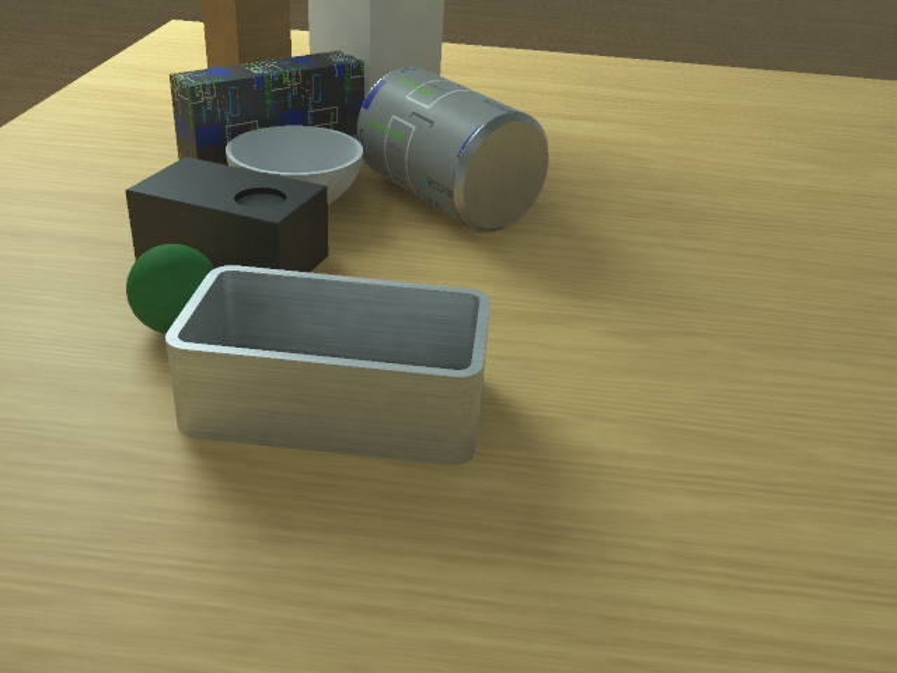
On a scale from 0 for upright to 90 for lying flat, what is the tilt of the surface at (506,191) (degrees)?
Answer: 0
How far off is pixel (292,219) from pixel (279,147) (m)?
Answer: 0.142
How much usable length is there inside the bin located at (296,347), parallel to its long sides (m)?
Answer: 0.116
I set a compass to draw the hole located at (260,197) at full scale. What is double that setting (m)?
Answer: 0.027
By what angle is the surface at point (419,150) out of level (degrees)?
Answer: 75
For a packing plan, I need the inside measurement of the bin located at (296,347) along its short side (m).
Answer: 0.060
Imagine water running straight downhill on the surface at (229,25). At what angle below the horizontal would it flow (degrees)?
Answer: 90
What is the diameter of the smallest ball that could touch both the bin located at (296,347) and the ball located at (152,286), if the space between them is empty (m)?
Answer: 0.010
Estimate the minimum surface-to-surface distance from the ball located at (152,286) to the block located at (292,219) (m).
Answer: 0.025
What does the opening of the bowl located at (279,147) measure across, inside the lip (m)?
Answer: 0.077
